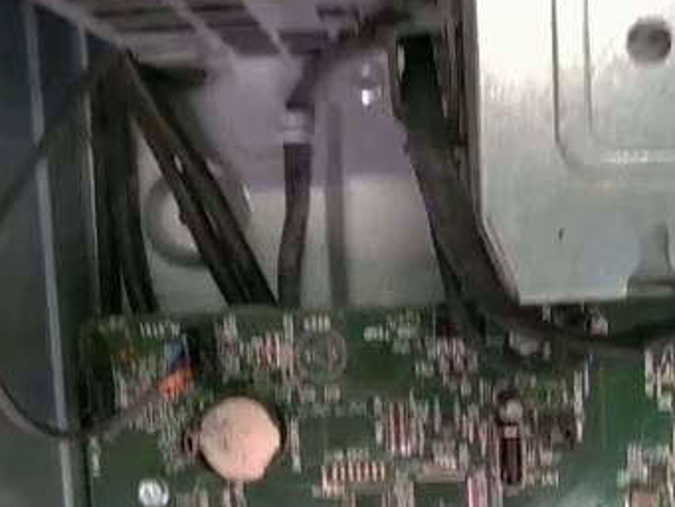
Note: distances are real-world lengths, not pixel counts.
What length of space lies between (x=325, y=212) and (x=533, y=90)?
0.346ft

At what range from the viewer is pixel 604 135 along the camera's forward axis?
108 mm

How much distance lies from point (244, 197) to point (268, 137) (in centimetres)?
1.7

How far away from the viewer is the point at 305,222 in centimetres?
21.0

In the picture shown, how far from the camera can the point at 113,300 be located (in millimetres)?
211

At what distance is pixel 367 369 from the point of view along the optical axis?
195mm

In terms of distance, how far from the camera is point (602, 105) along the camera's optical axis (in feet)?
0.35

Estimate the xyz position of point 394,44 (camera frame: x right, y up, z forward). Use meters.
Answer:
(0.010, 0.035, 0.133)

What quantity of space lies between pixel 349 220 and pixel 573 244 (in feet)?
0.34

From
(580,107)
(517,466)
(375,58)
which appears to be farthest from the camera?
(375,58)

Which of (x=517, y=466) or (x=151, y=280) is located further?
(x=151, y=280)

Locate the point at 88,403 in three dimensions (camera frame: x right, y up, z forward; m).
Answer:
(-0.061, -0.037, 0.199)

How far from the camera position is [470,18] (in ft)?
0.37

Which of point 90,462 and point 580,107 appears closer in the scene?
point 580,107

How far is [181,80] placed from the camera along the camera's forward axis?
209mm

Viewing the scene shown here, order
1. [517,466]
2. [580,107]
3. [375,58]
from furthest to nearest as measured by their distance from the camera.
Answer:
[375,58] → [517,466] → [580,107]

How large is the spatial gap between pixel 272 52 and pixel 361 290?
0.06 meters

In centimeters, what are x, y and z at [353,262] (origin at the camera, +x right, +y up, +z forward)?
(0.5, -0.2, 20.8)

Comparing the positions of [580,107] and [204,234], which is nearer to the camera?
[580,107]

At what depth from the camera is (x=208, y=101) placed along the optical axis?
0.697 ft

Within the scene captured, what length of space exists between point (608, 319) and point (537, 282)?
0.292 ft

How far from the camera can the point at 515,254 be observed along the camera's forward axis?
0.11m

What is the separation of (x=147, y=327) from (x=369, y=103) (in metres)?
0.08
